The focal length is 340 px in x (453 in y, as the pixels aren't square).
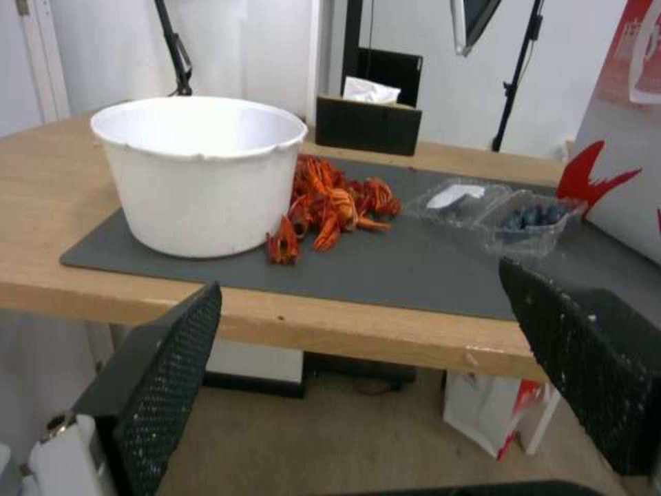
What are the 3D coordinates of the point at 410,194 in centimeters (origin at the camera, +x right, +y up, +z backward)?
(13.3, 7.4, -57.3)

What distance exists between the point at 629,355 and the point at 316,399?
1247mm

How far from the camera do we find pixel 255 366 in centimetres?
120.6

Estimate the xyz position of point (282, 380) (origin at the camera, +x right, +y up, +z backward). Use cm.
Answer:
(-18.1, -35.2, -122.2)

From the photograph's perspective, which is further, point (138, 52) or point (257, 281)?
point (138, 52)

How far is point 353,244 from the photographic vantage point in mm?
410

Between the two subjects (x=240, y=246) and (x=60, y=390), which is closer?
(x=240, y=246)

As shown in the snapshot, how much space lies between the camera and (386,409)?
4.101 ft

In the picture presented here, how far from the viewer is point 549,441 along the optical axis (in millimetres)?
1222

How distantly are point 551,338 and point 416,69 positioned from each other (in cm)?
297.4

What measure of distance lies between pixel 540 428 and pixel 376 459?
1.833 feet

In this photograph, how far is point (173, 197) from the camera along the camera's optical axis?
0.307 meters

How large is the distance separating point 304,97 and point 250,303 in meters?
0.629

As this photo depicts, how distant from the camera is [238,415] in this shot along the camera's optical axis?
1.164m

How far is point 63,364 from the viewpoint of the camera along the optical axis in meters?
0.893

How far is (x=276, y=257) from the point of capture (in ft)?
1.164

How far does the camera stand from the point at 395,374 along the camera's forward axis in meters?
1.301

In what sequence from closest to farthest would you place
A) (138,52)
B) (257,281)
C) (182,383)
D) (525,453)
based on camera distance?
(182,383) < (257,281) < (138,52) < (525,453)

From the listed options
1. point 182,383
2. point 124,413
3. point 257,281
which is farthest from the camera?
point 257,281

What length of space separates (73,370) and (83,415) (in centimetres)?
111.7

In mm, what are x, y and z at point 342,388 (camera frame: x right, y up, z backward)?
(41, -395, -1297)

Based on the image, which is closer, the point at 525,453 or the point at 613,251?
the point at 613,251

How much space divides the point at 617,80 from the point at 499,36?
2.718 metres
